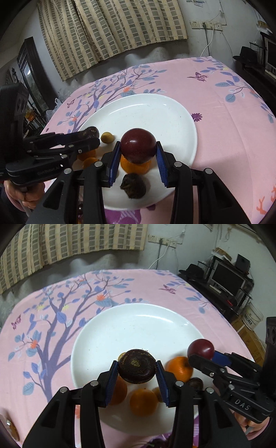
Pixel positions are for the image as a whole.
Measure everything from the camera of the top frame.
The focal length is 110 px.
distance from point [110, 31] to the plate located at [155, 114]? It comes to 84.4 centimetres.
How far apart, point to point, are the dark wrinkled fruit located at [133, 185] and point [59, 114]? I get 54.0 centimetres.
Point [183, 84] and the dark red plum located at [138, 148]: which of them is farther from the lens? Point [183, 84] sits farther back.
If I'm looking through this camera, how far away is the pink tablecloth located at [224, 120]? 15.7 centimetres.
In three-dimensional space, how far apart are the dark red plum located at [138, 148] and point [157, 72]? Best guess: 40.0 centimetres.
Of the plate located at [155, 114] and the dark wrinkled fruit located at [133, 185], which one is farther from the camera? My answer is the plate.
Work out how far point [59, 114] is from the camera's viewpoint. Point [59, 114] sits about 44.5 centimetres away.
